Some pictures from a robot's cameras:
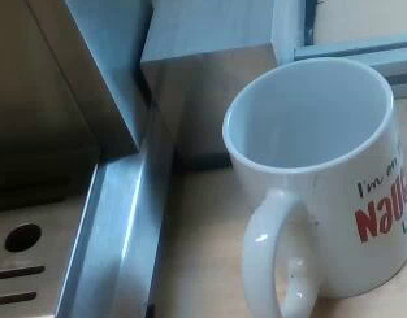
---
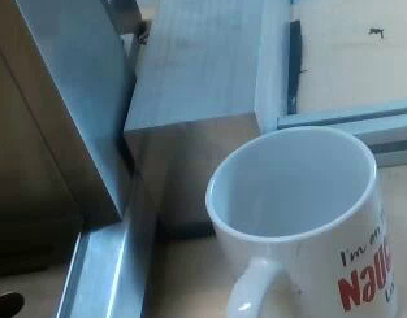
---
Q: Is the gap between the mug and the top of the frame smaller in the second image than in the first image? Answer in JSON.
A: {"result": "no"}
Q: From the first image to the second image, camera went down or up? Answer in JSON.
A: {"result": "up"}
